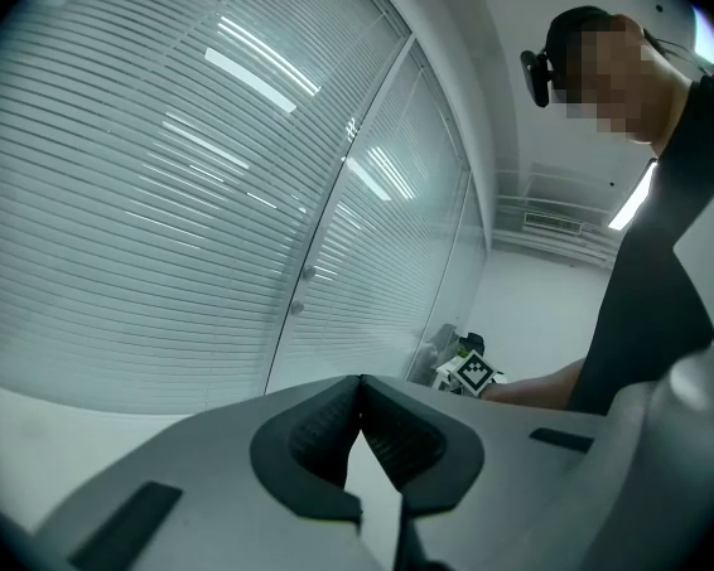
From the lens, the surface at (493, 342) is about 264.6 centimeters away.
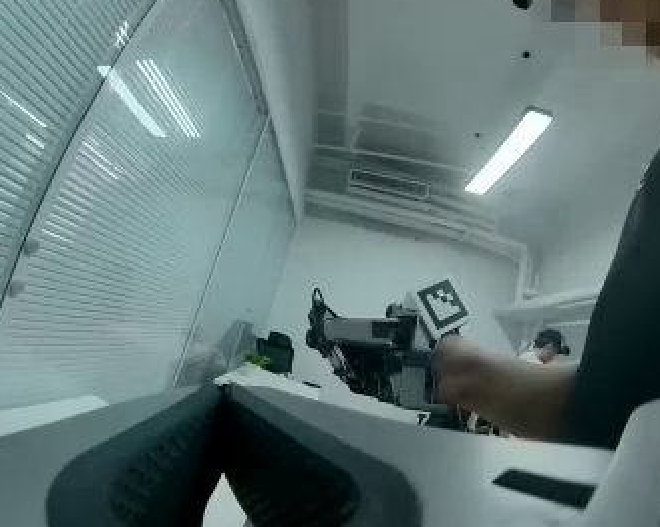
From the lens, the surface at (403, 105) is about 289.8 centimeters away.
